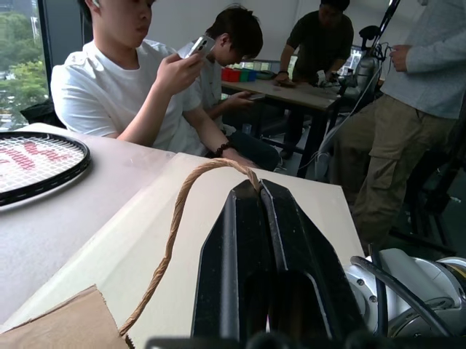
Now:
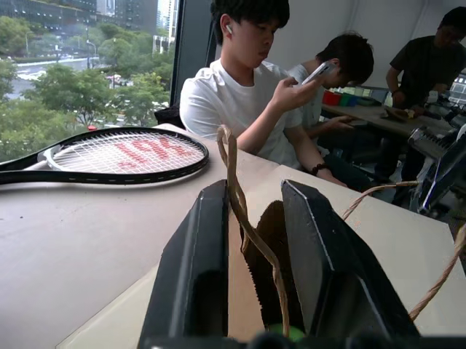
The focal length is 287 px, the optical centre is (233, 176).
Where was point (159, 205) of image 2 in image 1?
[14, 232]
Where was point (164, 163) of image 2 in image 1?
[28, 176]
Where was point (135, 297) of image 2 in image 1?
out of view
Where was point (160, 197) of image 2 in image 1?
[17, 220]
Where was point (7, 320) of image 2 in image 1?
out of view
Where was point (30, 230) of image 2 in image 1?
out of view
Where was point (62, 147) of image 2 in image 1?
out of view
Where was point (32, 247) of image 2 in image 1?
out of view
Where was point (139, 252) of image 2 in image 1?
out of view
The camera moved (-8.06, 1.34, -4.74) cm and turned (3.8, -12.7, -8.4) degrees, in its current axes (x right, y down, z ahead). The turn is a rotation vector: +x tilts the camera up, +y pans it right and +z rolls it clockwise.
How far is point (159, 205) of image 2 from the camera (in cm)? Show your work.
Same point in image 1: (14, 232)
Lens distortion: too large to triangulate
Estimated depth ≈ 43.1 cm
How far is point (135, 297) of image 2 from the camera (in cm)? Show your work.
Same point in image 1: out of view, so can't triangulate
Estimated depth ≈ 28.3 cm
